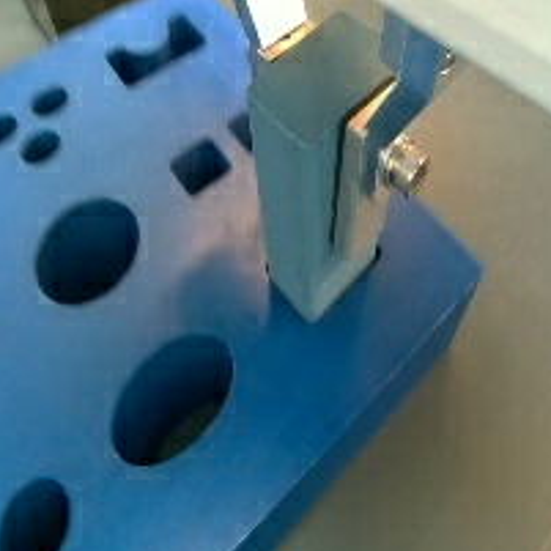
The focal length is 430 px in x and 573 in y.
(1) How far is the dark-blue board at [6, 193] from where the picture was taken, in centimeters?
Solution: ~19.4 cm.
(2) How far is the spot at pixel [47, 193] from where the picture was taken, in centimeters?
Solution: ~19.4 cm.
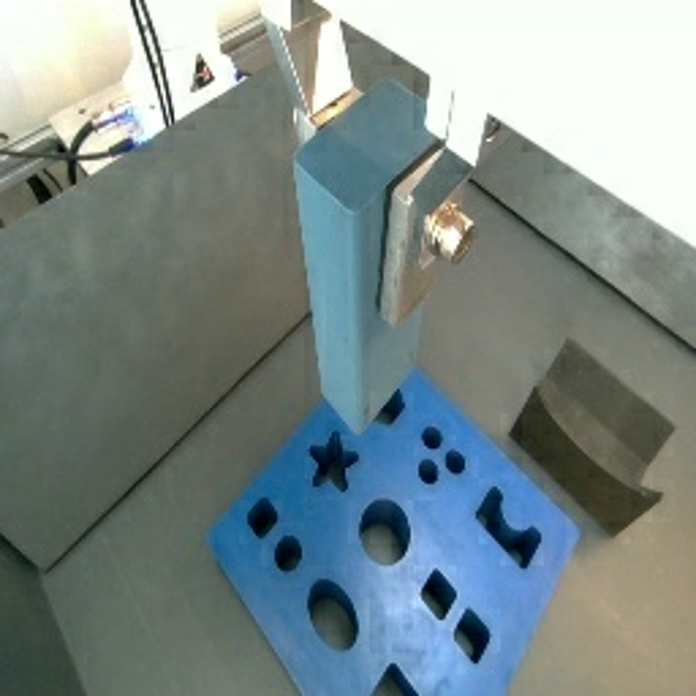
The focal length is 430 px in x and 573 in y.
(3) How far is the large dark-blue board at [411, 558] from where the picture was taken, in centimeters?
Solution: ~34.9 cm.
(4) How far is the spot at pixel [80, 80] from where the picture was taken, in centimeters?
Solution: ~72.6 cm.
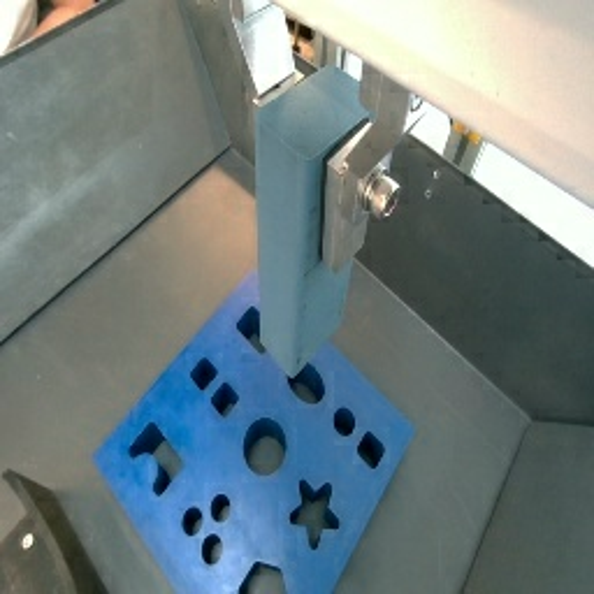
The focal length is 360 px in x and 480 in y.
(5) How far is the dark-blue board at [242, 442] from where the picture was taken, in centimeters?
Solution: ~35.6 cm.
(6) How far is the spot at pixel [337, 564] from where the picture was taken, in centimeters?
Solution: ~31.4 cm.
